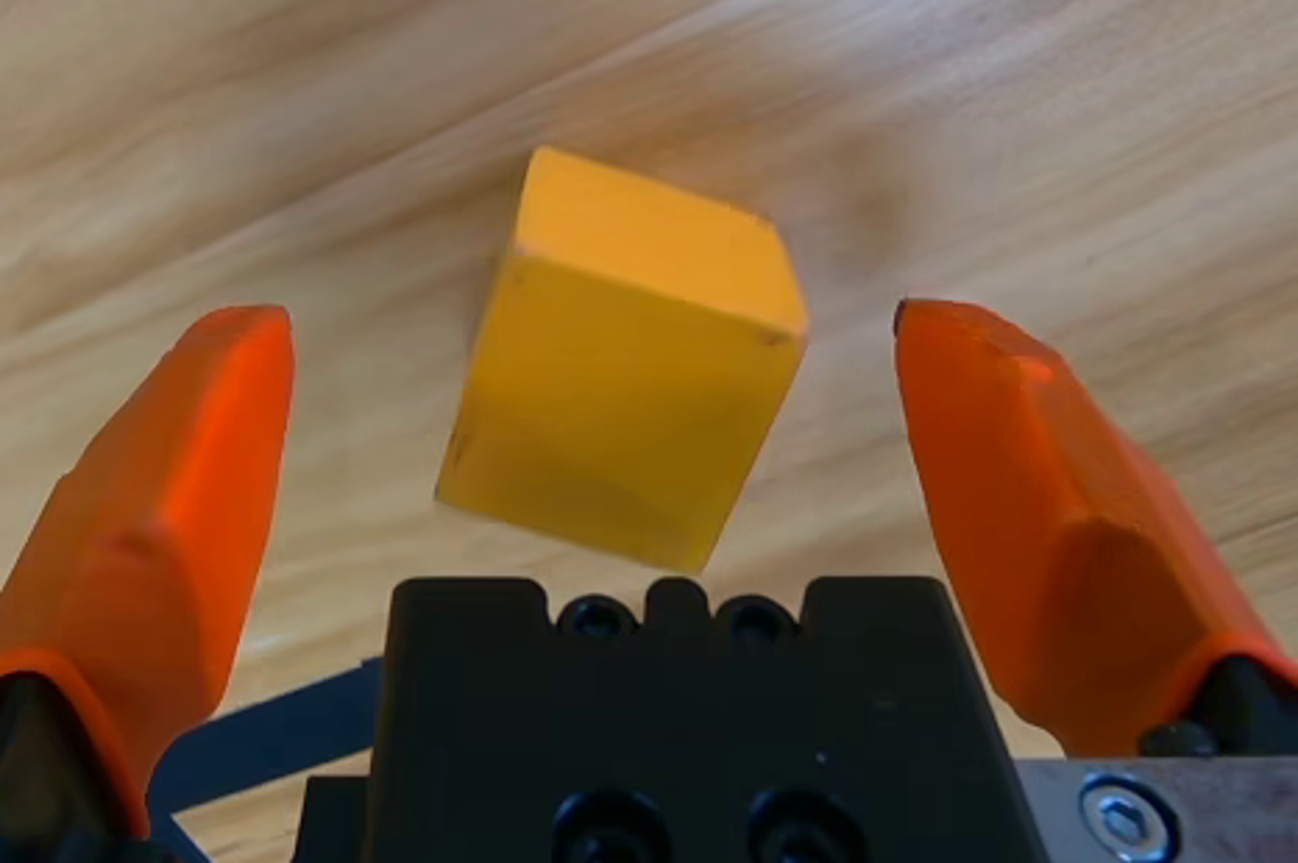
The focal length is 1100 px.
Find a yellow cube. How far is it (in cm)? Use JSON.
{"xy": [642, 341], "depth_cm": 13.3}
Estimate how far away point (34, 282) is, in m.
0.184
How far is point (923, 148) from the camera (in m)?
0.162
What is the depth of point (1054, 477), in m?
0.107
